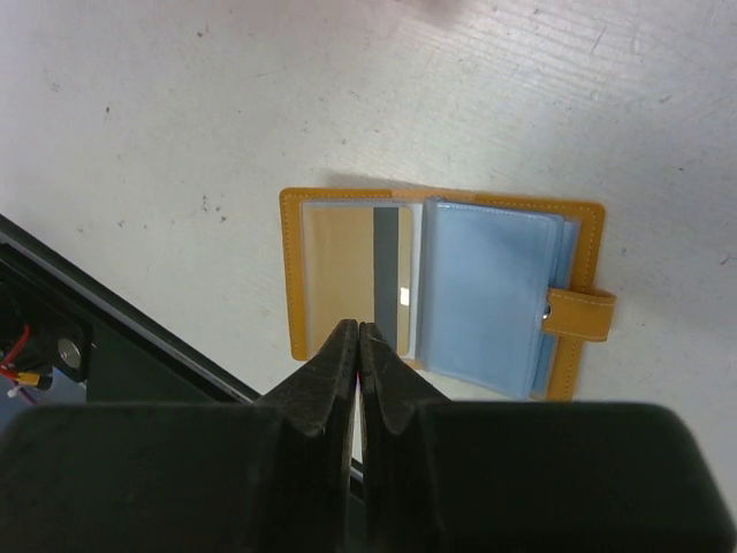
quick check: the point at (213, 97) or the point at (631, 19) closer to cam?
the point at (631, 19)
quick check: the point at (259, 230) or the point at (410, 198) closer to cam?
the point at (410, 198)
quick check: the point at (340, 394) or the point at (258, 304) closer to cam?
the point at (340, 394)
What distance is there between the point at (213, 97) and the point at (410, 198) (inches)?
approximately 5.4 inches
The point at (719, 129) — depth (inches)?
approximately 6.9 inches
